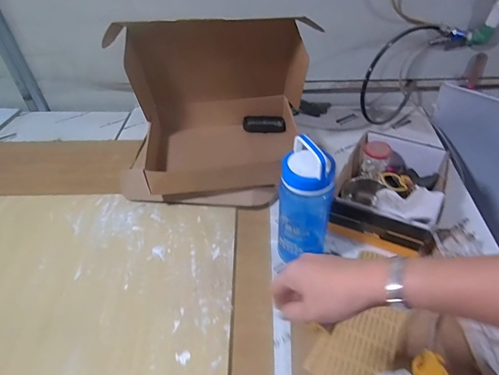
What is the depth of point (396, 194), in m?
0.802
